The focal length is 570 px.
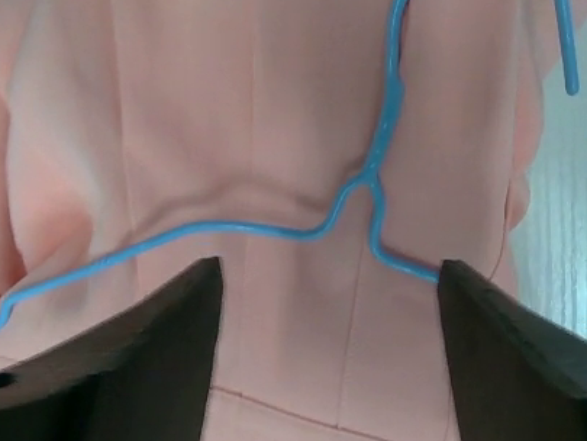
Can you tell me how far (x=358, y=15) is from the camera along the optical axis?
0.206 meters

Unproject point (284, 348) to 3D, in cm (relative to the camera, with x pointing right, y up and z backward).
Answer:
(-0.3, -5.1, -22.3)

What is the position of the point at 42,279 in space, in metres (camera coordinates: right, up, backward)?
(-0.111, -0.026, -0.256)

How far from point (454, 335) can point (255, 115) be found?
0.415 ft

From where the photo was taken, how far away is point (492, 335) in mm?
97

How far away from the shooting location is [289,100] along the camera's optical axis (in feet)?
0.704

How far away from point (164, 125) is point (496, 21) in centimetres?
12.8

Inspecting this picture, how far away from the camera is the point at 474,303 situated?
10.8 centimetres

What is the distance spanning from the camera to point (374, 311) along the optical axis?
0.220 m

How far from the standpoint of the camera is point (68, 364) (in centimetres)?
8.1

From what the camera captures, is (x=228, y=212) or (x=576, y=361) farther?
(x=228, y=212)

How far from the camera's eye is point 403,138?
207 millimetres

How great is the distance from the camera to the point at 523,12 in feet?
0.647

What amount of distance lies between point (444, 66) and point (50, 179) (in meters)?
0.164

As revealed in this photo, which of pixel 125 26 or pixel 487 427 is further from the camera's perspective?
pixel 125 26

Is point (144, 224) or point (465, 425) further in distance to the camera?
point (144, 224)

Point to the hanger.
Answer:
(370, 180)

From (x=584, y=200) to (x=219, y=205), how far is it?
0.143m
